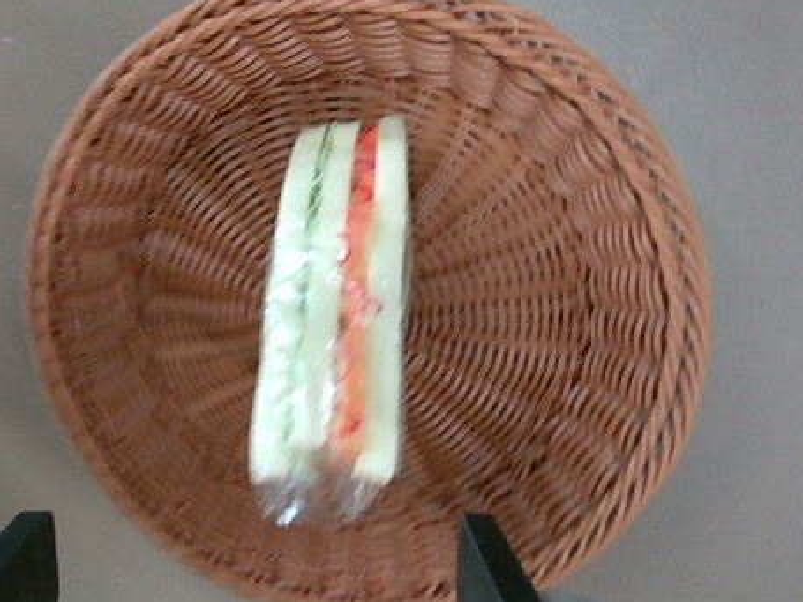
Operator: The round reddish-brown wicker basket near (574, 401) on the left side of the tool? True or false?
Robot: false
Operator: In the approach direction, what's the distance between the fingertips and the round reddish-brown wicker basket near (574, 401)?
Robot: 153 millimetres forward.
